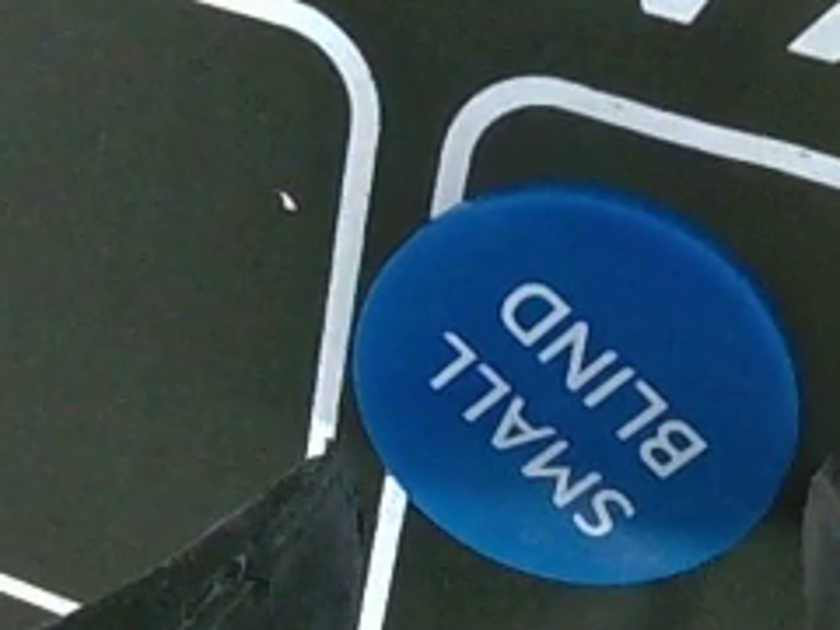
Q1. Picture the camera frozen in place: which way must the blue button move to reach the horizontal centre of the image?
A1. Left

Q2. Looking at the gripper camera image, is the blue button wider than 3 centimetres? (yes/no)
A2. Yes

